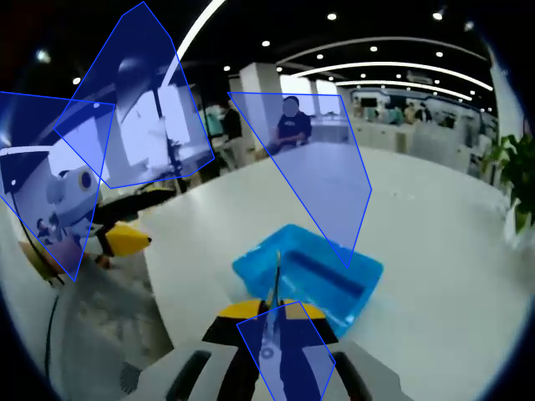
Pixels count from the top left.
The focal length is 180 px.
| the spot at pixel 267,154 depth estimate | 225.8 cm |
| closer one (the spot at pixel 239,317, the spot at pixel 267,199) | The spot at pixel 239,317 |
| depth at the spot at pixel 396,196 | 41.1 cm |
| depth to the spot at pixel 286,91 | 409.0 cm |
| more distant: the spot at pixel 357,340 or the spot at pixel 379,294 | The spot at pixel 379,294 |
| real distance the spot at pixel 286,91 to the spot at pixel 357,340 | 530.1 cm |
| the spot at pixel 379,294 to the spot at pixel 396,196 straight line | 33.5 cm |
